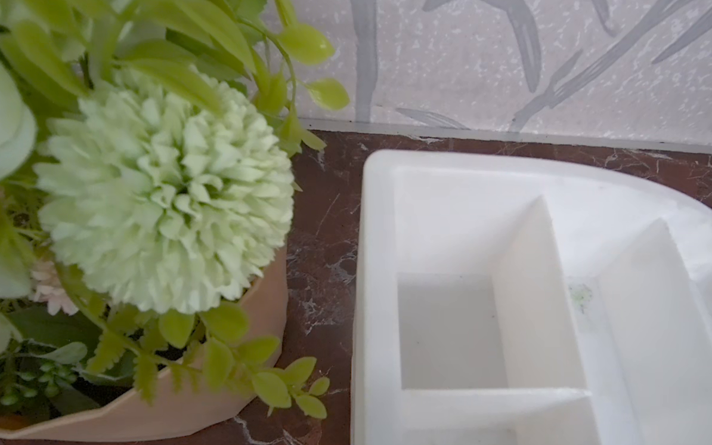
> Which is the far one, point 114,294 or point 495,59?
Point 495,59
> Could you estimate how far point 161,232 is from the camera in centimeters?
Around 10.2 cm
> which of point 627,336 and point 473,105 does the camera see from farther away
Point 473,105
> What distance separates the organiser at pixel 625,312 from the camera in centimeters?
Around 15.1 cm
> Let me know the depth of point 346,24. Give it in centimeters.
Around 44.9 cm
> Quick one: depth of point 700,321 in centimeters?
Around 12.0 cm
